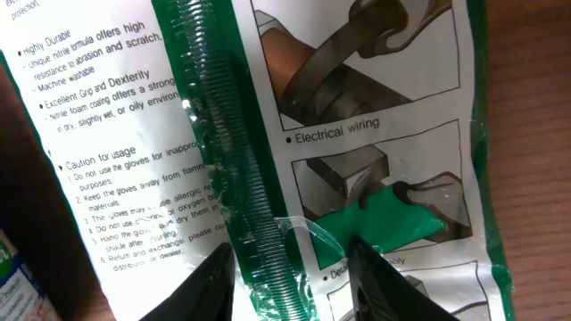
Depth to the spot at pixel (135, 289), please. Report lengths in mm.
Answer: Its depth is about 92 millimetres.
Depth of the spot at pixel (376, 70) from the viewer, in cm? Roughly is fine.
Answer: About 7 centimetres from the camera.
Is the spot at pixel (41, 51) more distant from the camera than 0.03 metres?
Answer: yes
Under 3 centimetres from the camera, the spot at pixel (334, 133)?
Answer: no
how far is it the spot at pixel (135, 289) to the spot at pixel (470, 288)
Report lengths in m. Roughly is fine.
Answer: I get 0.11 metres.
